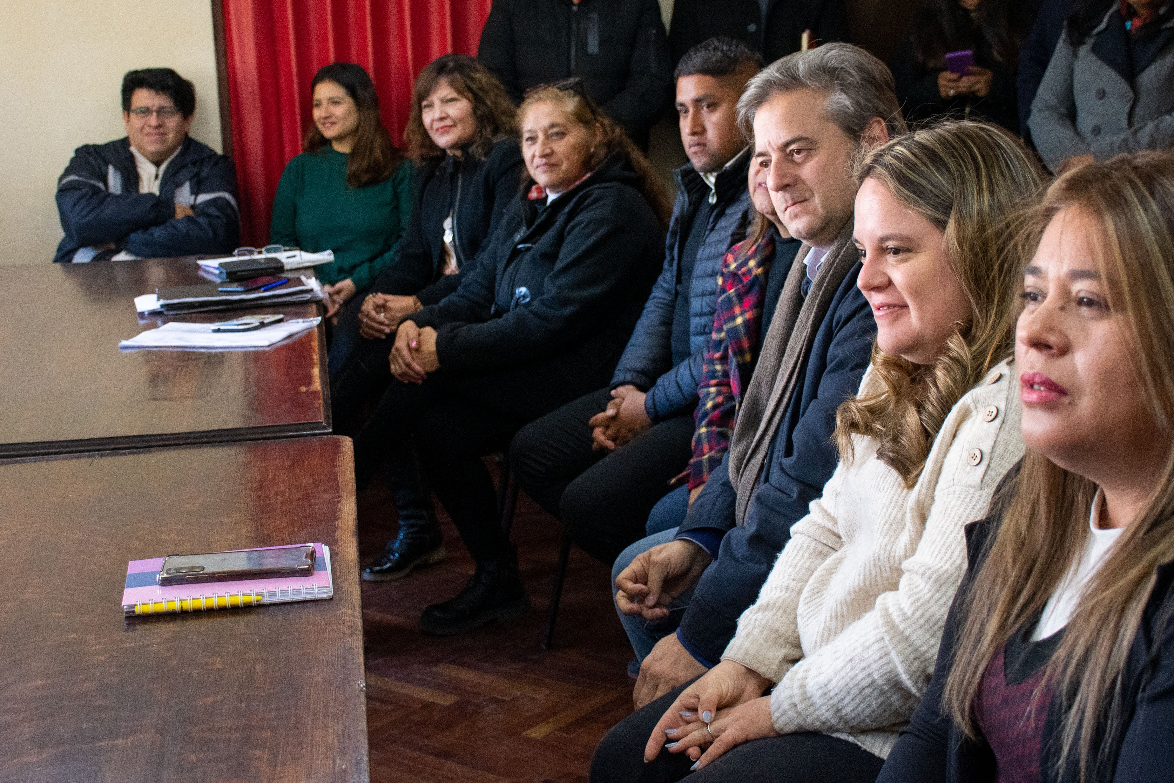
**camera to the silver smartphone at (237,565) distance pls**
About 177.2 centimetres.

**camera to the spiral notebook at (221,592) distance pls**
About 174.3 centimetres.

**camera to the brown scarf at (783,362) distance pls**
About 239.5 centimetres.

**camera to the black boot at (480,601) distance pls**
About 336.1 centimetres.

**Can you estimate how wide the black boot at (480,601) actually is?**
About 9.1 centimetres.

